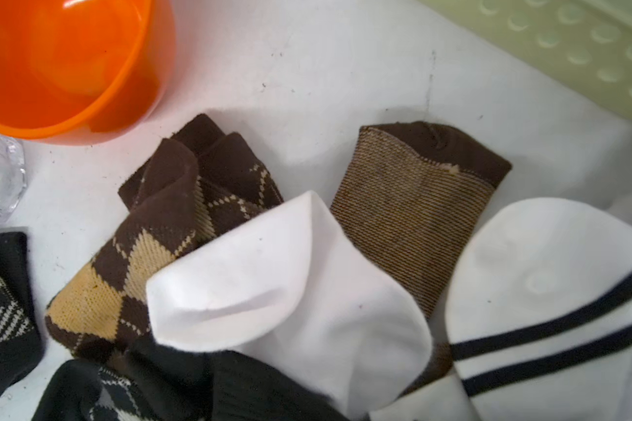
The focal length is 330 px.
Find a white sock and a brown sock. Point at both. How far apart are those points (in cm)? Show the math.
White sock: at (278, 294), depth ≈ 12.8 cm
Brown sock: at (183, 206), depth ≈ 13.9 cm
Gap in the image plane ≈ 5.3 cm
Depth gap = 13.9 - 12.8 = 1.1 cm
Distance = √(gap in the image plane² + depth gap²) = √(5.3² + 1.1²) = 5.4 cm
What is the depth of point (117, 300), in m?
0.16
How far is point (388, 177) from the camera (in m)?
0.16
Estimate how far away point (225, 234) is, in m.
0.14
